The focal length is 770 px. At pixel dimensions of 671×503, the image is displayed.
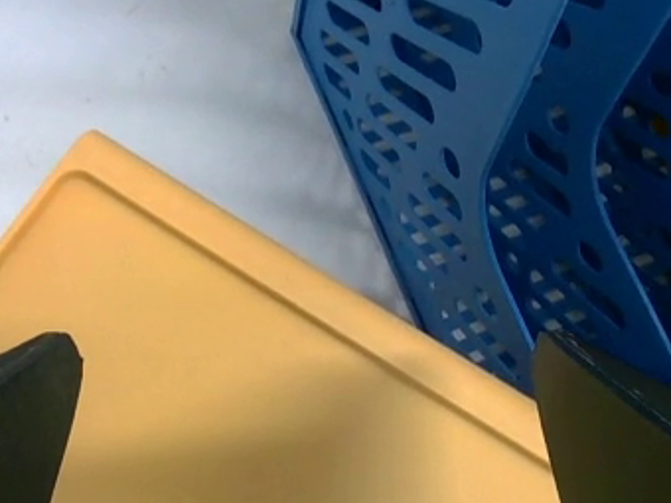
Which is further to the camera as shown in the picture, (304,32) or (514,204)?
(304,32)

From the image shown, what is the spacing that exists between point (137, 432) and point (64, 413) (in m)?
0.037

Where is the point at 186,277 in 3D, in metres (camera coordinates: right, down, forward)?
(-0.036, 0.006, 0.187)

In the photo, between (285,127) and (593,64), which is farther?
(285,127)

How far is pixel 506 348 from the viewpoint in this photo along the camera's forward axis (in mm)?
319

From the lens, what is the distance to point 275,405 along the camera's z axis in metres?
0.183

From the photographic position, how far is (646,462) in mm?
97

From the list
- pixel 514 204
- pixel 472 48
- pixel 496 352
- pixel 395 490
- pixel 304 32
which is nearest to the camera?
pixel 395 490

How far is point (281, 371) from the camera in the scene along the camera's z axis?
0.185 metres

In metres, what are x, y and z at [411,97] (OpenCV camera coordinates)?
(0.032, -0.065, 0.328)

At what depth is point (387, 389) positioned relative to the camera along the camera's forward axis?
7.39 inches

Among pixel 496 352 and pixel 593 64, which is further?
pixel 496 352

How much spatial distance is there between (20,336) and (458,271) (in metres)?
0.204

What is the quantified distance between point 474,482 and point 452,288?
171 mm

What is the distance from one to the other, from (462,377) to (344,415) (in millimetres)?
31

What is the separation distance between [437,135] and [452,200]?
0.032 meters

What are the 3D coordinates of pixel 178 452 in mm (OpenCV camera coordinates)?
(-36, 47, 177)

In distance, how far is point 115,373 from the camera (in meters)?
0.179

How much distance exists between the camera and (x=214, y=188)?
0.423m

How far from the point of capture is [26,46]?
1.414 ft

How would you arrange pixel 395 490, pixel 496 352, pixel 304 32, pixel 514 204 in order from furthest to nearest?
pixel 304 32
pixel 514 204
pixel 496 352
pixel 395 490

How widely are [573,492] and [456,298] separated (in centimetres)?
22.7

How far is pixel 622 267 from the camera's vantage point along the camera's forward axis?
30.9cm
